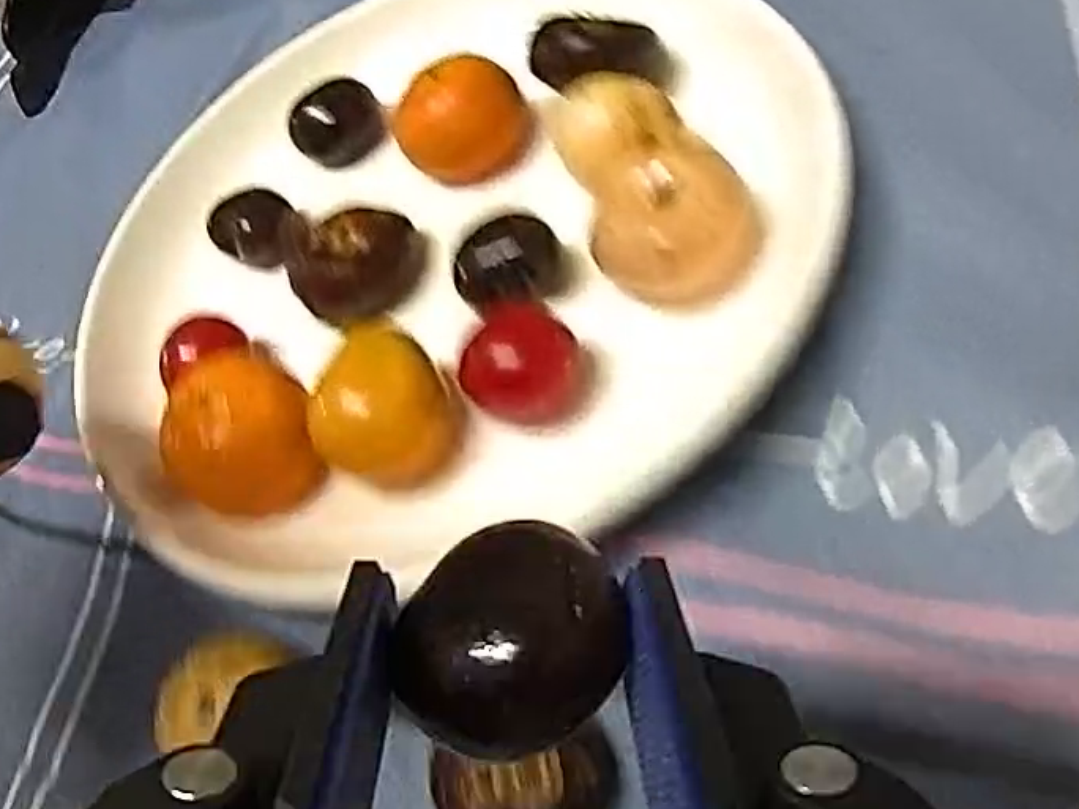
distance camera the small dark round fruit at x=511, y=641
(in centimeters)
approximately 11 centimeters
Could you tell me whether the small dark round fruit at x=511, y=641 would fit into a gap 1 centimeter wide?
no
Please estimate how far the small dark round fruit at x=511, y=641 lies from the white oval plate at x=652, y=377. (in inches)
approximately 6 inches
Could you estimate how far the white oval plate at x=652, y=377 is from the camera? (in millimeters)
approximately 256 millimeters
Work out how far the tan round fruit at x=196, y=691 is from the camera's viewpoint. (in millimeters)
approximately 225 millimeters
